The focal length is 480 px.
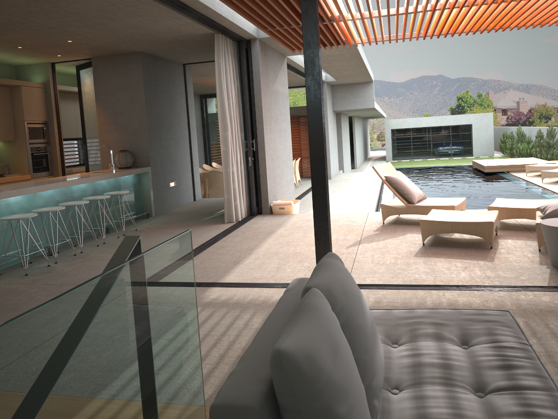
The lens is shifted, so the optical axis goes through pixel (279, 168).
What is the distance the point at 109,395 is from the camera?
1420 millimetres

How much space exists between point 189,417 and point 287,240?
4280 mm

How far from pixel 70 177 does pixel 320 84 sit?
496cm

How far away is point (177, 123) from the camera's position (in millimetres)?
9866

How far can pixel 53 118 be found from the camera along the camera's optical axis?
907cm

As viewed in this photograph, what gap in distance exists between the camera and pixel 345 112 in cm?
2054

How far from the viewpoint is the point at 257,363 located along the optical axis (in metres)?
1.29

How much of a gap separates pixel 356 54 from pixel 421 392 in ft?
30.9

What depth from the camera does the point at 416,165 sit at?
27.6m

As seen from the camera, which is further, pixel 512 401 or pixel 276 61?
pixel 276 61

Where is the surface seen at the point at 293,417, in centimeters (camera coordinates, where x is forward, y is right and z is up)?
(110, 3, -57)

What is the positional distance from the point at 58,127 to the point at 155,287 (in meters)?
8.43

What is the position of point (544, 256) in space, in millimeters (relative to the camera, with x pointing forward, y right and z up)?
(4753, 2622, -859)

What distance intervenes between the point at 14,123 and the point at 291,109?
35.0 ft

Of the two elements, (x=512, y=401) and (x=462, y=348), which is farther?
(x=462, y=348)

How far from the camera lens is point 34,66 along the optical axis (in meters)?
9.06

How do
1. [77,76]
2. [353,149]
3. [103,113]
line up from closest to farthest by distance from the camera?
[103,113]
[77,76]
[353,149]

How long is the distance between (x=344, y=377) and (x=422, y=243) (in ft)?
15.2

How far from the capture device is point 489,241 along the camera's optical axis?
5.15m

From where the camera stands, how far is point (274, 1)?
5.31 m

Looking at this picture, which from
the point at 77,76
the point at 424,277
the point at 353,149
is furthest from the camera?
the point at 353,149

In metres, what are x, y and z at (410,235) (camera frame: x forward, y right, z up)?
(6.02, 1.64, -0.83)
